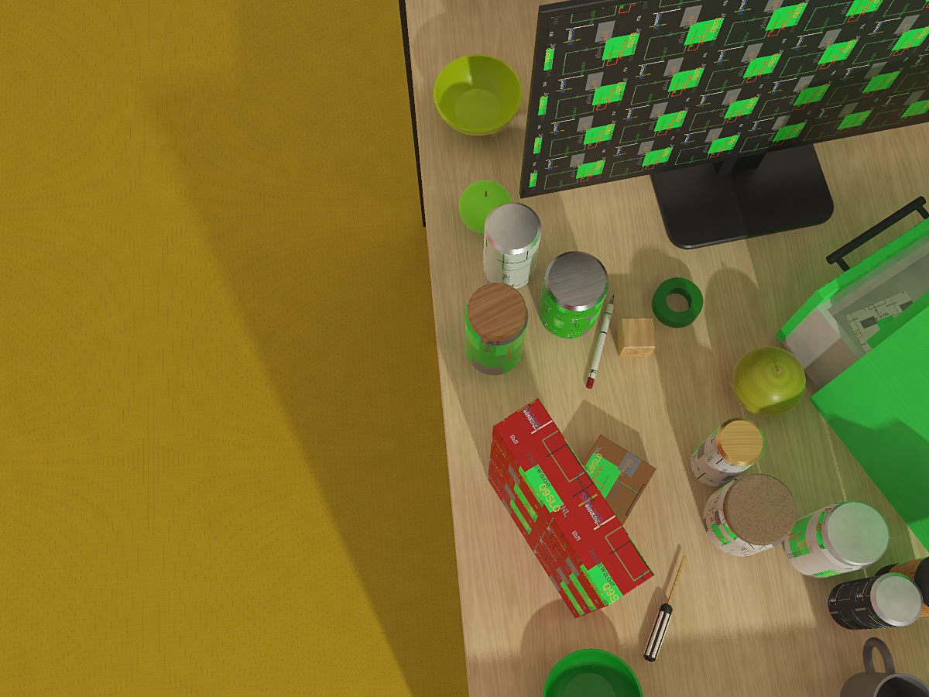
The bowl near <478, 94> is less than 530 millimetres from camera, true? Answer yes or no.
no
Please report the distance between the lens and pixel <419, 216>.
2224 millimetres
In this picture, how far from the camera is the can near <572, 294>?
1125 millimetres
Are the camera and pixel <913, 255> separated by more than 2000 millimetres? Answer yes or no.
no
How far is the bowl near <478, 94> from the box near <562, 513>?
666 millimetres
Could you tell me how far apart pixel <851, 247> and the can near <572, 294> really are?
340 millimetres
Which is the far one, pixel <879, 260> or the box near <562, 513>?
pixel <879, 260>
